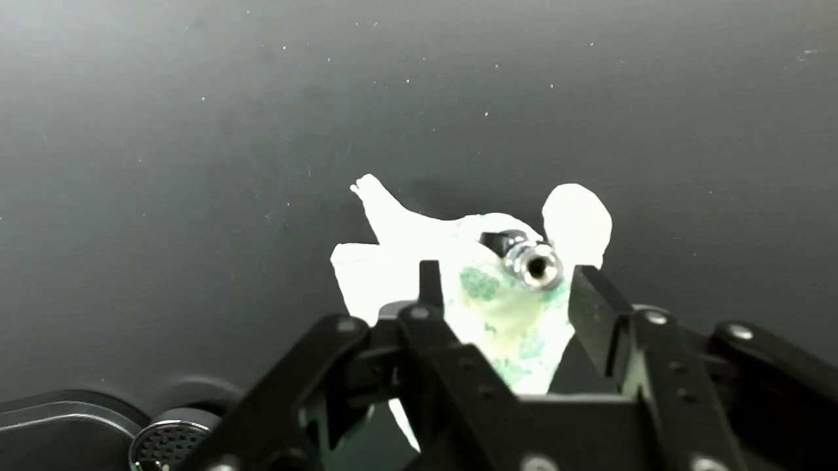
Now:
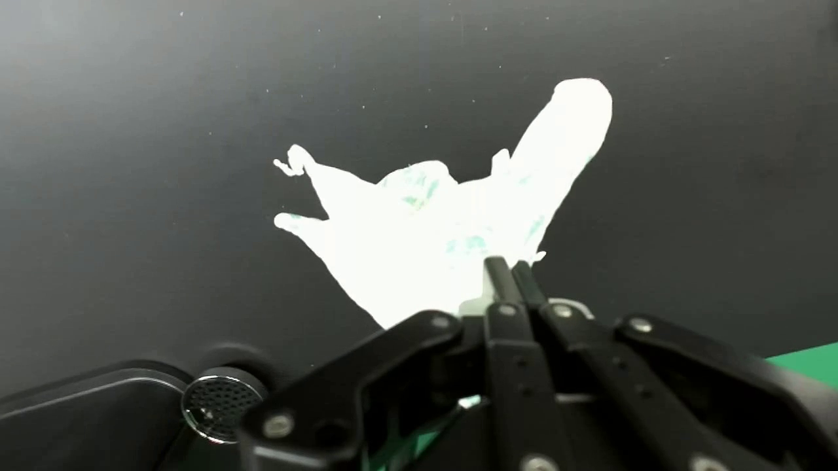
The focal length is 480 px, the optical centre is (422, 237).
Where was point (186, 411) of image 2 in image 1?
[135, 463]
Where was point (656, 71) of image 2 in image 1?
[786, 65]
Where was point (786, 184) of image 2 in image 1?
out of view
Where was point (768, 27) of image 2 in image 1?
out of view
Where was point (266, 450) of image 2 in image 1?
on the gripper
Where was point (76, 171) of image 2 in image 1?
[20, 138]
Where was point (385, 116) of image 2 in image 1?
[431, 97]
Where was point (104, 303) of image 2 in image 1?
[42, 314]
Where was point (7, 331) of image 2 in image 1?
out of view
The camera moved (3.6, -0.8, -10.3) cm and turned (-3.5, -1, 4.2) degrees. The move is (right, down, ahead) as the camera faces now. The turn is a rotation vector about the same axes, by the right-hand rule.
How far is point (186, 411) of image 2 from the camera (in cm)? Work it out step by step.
In image 1: (135, 463)
Lens distortion: small
With the camera's turn undone = (135, 463) rotated by (3.5, 1, -4.2) degrees = (169, 445)
Disparity in y = 445 - 411 = 34 px
Pixels from centre = 445 - 237 = 208 px
Depth = (focal length × move down - pixels from centre × move ahead) / disparity = (480 × (-0.8) - 208 × (-10.3)) / 34 = (-384 - (-2142.4)) / 34 = 1758.4 / 34 = 51.7 cm
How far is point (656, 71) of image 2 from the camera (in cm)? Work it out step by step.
In image 1: (786, 65)
Lens distortion: small
With the camera's turn undone = (786, 65) rotated by (3.5, 1, -4.2) degrees = (794, 1)
Disparity in x = 794 - 656 = 138 px
Pixels from centre = 794 - 422 = 372 px
Depth = (focal length × move right - pixels from centre × move ahead) / disparity = (480 × 3.6 - 372 × (-10.3)) / 138 = (1728 - (-3831.6)) / 138 = 5559.6 / 138 = 40.3 cm
